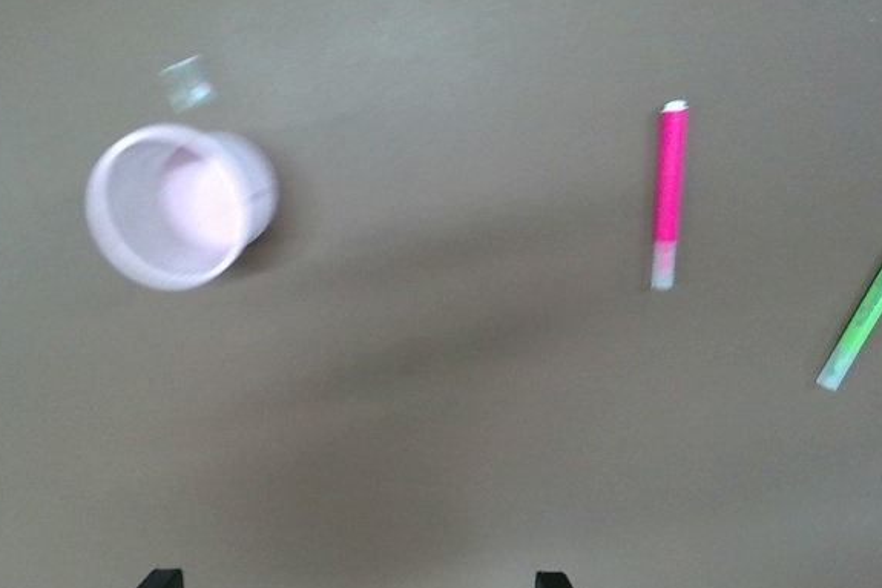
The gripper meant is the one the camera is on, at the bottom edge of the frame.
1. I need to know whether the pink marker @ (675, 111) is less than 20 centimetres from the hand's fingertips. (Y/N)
N
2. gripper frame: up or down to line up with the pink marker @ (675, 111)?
up
